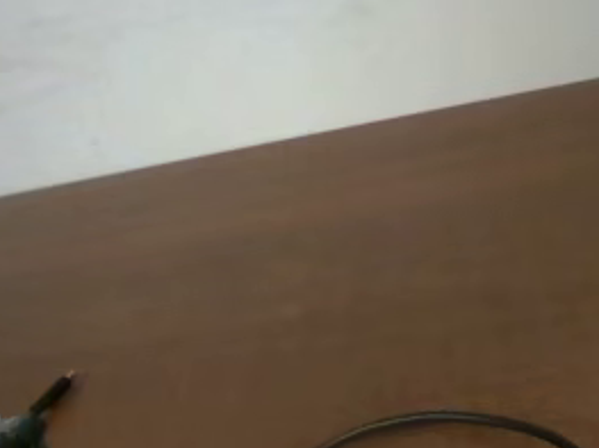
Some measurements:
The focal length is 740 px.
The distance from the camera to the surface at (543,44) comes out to 57.1 cm.
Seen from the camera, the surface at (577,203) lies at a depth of 43.6 cm.
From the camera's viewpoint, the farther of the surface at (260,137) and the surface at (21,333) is the surface at (260,137).
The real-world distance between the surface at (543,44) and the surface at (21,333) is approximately 43.5 cm.
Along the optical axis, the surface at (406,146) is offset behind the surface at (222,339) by 14.0 cm.
